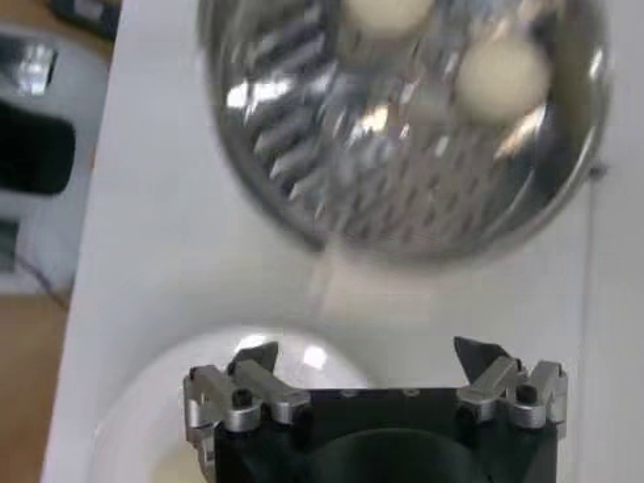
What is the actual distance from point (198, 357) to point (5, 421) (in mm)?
986

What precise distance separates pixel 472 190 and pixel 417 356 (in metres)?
0.218

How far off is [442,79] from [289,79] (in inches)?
5.12

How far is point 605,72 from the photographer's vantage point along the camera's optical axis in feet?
1.009

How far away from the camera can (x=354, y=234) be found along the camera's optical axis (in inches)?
13.86

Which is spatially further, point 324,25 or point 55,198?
point 55,198

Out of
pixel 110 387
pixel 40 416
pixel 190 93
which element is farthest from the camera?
pixel 40 416

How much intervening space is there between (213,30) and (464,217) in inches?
9.35

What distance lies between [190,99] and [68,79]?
0.669 m

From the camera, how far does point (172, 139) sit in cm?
48.4

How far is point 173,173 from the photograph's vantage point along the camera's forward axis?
480 millimetres

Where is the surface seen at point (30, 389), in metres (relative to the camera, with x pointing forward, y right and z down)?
(1.115, -0.729, 0.370)

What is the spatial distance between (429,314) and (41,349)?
3.478 feet

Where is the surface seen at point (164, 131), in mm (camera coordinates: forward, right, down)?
(483, -171, -119)

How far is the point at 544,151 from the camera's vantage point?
0.341 metres

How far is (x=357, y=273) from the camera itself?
11.43 inches

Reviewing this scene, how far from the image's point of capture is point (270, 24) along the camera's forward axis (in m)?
0.356

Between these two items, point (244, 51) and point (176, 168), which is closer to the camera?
point (244, 51)

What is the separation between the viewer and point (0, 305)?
1.125 meters

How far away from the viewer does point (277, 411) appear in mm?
151

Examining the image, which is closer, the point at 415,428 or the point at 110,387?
the point at 415,428

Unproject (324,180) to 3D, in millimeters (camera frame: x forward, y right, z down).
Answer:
(351, 3, -49)

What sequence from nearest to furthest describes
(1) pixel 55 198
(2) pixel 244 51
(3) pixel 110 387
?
(2) pixel 244 51, (3) pixel 110 387, (1) pixel 55 198
